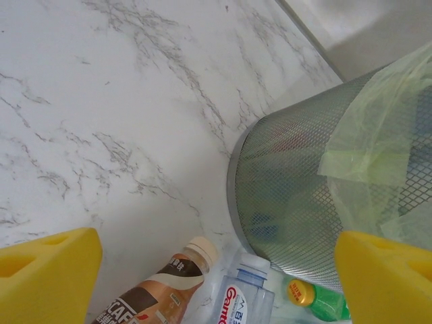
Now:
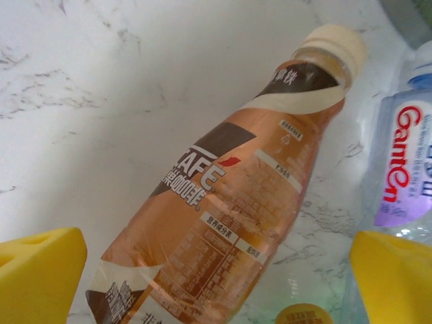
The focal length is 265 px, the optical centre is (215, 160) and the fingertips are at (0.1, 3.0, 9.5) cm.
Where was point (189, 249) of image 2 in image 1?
out of view
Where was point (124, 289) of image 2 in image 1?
out of view
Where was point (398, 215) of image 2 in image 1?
out of view
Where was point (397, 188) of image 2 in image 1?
out of view
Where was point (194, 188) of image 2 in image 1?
out of view
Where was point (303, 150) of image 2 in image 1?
[178, 311]
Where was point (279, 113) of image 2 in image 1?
[171, 288]
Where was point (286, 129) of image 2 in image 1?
[173, 299]
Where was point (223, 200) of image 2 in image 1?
out of view
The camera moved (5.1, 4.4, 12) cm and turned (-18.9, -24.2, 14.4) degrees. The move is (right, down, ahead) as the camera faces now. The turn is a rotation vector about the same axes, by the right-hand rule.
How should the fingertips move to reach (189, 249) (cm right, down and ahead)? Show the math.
In image 1: out of view, so can't triangulate
Depth by eye ≈ 8.9 cm
Right of the camera = (x - centre x) × depth / focal length = (189 - 215) × 8.9 / 265 = -0.9 cm
Down from the camera = (y - centre y) × depth / focal length = (249 - 160) × 8.9 / 265 = 3.0 cm
From the fingertips = (right, down, depth) - fingertips = (-0.9, 3.0, 8.9) - (0.1, 3.0, 9.5) = (-1.0, 0.0, -0.6) cm
Between the fingers? yes
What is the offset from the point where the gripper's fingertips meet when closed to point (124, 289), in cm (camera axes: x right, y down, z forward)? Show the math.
In image 1: out of view, so can't triangulate
Depth by eye ≈ 8.8 cm
Right of the camera = (x - centre x) × depth / focal length = (124 - 215) × 8.8 / 265 = -3.0 cm
Down from the camera = (y - centre y) × depth / focal length = (289 - 160) × 8.8 / 265 = 4.3 cm
From the fingertips = (right, down, depth) - fingertips = (-3.0, 4.3, 8.8) - (0.1, 3.0, 9.5) = (-3.1, 1.3, -0.7) cm
Between the fingers? maybe
